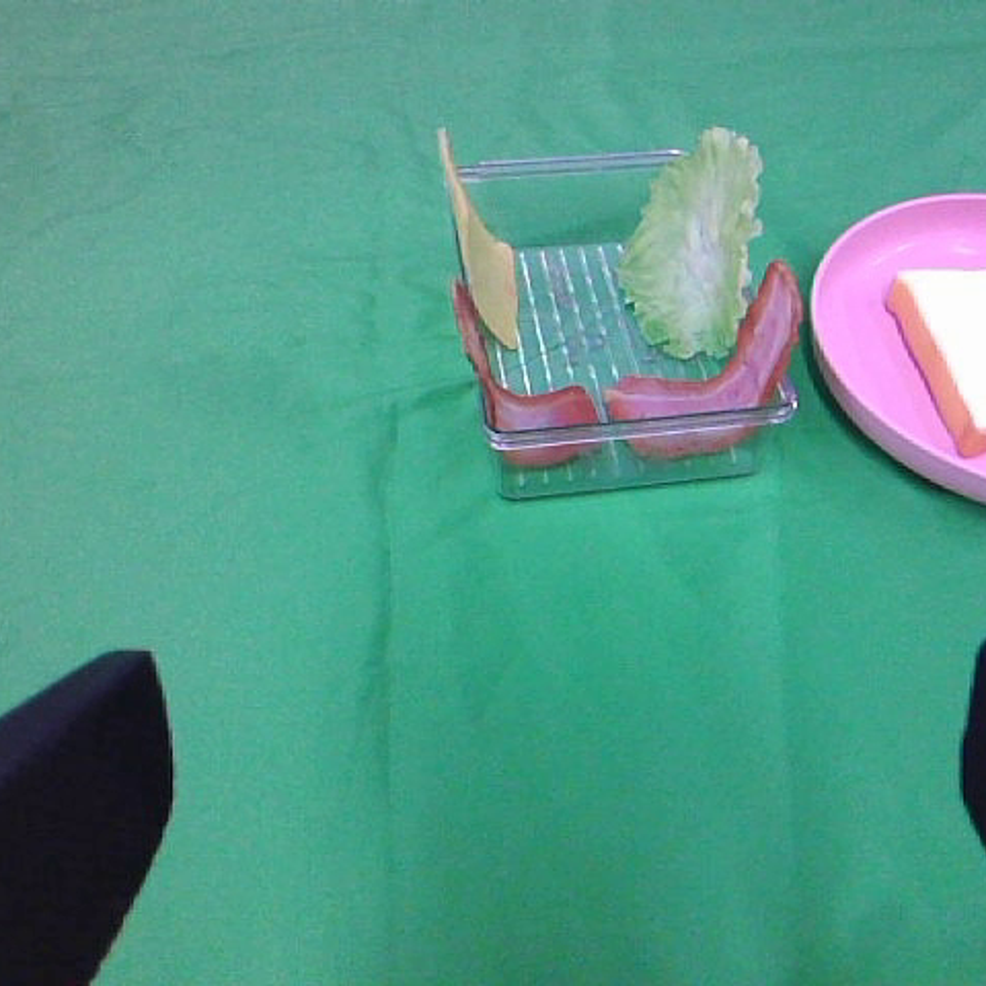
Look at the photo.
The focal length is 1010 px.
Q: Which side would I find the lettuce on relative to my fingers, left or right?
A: right
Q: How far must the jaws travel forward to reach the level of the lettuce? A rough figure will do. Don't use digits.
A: thirty-nine centimetres
